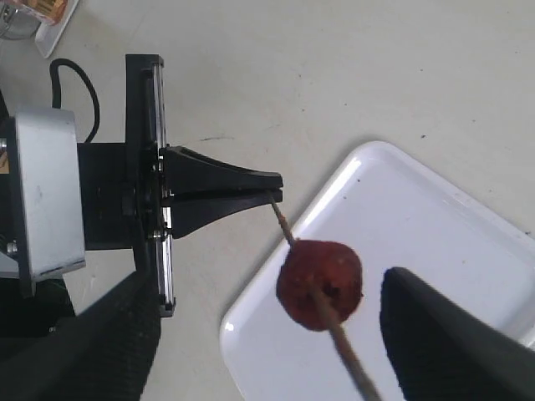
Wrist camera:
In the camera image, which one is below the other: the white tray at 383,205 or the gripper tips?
In the camera image, the gripper tips are below the white tray at 383,205.
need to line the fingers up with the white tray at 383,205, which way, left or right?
Hmm, right.
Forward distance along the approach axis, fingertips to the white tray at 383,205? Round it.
22 cm forward.
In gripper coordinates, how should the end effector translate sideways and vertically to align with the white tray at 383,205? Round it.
It's 10 cm right and 7 cm down.
